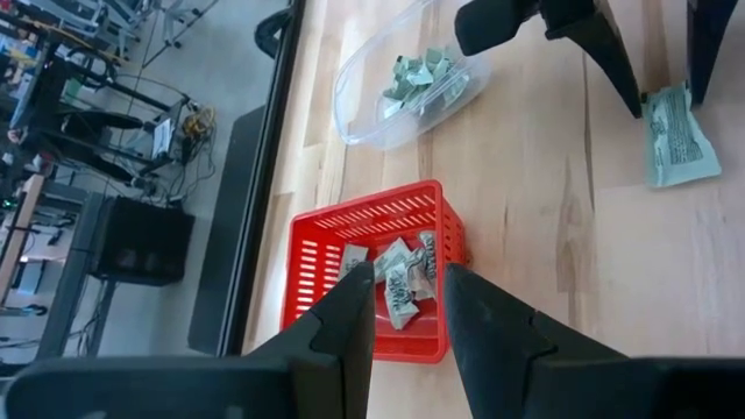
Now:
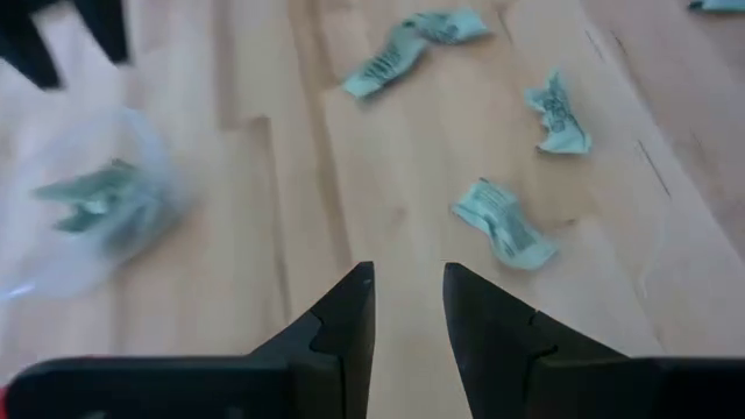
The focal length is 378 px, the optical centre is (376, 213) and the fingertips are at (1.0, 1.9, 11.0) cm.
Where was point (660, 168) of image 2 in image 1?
out of view
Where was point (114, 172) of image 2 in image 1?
[434, 52]
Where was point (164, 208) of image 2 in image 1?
[471, 83]
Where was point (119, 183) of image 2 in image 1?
[438, 60]
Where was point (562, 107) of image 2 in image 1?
out of view
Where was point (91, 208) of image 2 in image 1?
[412, 81]
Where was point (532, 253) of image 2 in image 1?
out of view
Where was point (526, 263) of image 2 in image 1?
out of view
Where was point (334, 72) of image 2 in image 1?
out of view
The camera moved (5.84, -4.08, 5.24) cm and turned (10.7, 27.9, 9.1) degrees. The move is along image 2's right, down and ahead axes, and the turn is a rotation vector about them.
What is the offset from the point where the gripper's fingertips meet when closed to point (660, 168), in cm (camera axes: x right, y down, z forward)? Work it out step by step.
In image 1: out of view, so can't triangulate
Estimated depth ≈ 18.7 cm
Right of the camera ≈ 14.2 cm
Down from the camera ≈ -2.3 cm
Offset = (right, down, depth) − fingertips = (14.2, -2.3, 18.7) − (1.0, 1.9, 11.0) = (13.2, -4.2, 7.7) cm
Between the fingers? no
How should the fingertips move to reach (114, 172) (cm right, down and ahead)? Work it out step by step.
In image 1: (434, 52)
Lens distortion: small
With the camera's turn undone = (434, 52) rotated by (-10.7, -27.9, -9.1) degrees = (226, 132)
Parallax in x = 226 − 114 = 112 px
Pixels from centre = 226 − 376 = -150 px
Depth = (focal length × move right − pixels from centre × move ahead) ÷ parallax = (378 × 5.84 − (-150) × 5.24) ÷ 112 = (2207.52 − (-786)) ÷ 112 = 2993.52 ÷ 112 = 26.7 cm
Right of the camera ≈ -18.7 cm
Down from the camera ≈ -3.0 cm
Offset = (right, down, depth) − fingertips = (-18.7, -3.0, 26.7) − (1.0, 1.9, 11.0) = (-19.7, -4.9, 15.7) cm
Between the fingers? no
